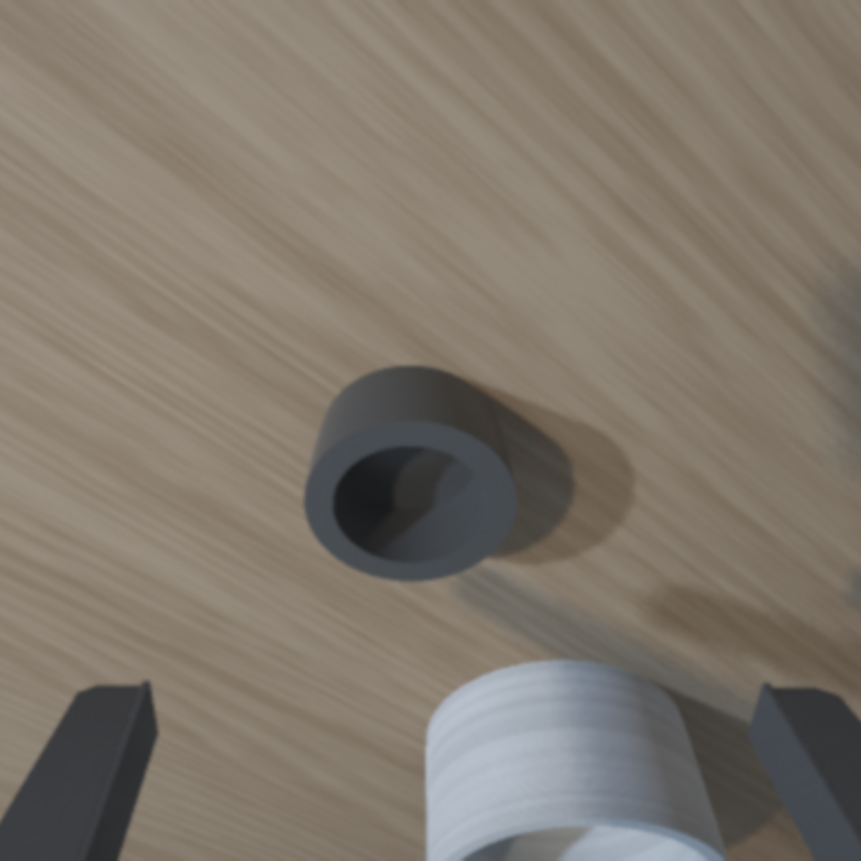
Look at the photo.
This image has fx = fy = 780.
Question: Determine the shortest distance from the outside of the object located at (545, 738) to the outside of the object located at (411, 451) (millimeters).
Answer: 45

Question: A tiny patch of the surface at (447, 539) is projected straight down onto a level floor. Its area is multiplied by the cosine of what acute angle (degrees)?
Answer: 88

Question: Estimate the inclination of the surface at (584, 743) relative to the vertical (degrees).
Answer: 0

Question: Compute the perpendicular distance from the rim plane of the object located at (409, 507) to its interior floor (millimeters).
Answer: 12

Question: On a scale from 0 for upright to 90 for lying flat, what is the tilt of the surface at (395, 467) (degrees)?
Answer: 90

